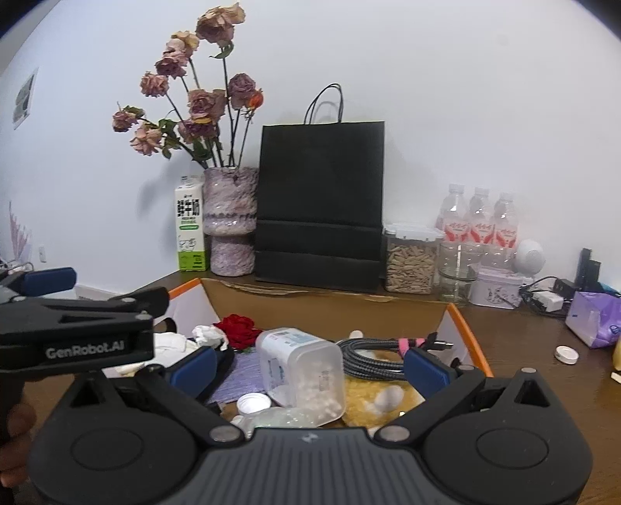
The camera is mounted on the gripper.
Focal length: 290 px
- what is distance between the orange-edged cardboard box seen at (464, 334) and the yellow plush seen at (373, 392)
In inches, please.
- around 4.6 inches
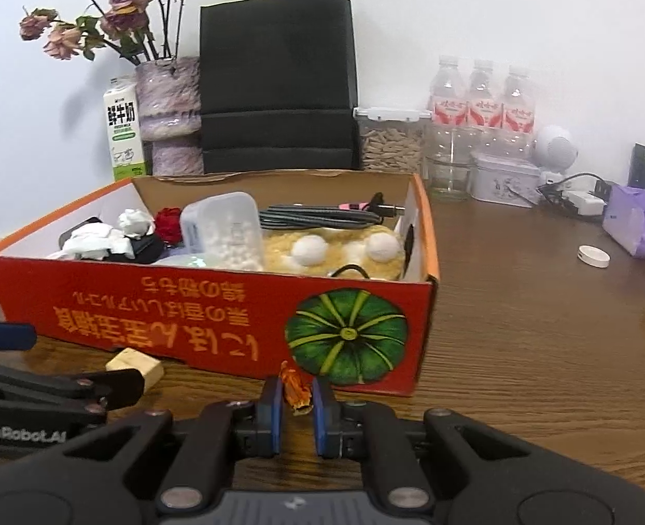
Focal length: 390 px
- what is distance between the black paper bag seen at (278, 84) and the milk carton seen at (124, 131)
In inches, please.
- around 13.1 inches
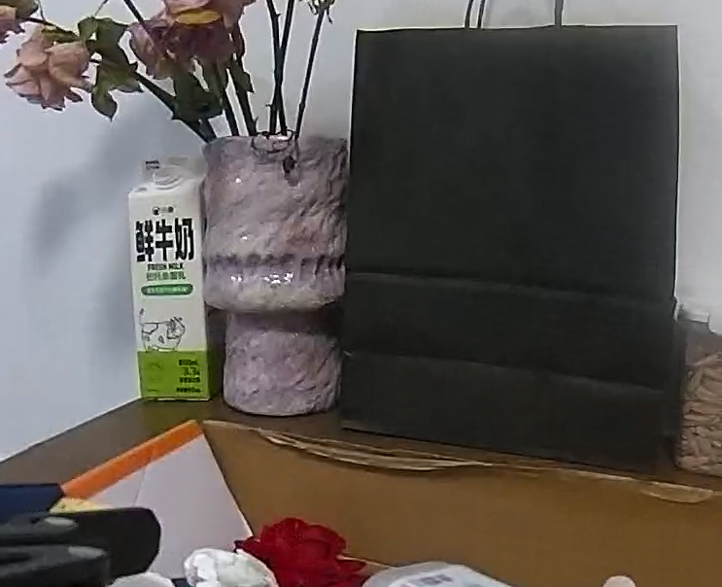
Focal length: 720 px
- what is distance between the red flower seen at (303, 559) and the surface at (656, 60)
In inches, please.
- around 16.1 inches
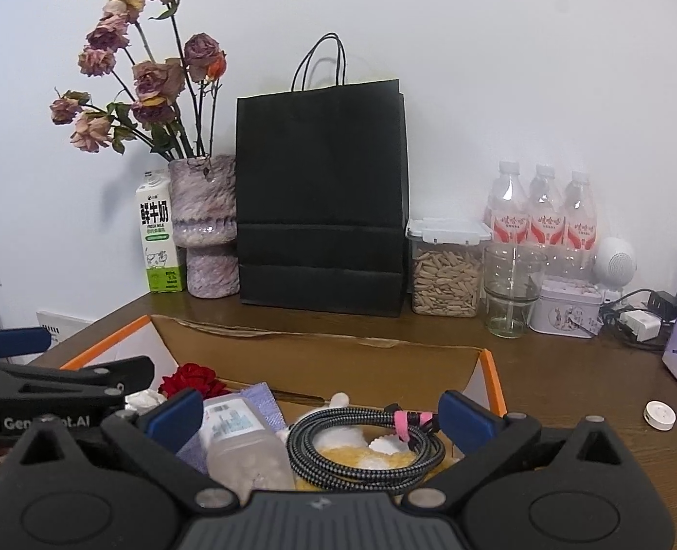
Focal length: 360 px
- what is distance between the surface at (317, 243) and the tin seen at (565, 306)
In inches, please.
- around 14.4 inches
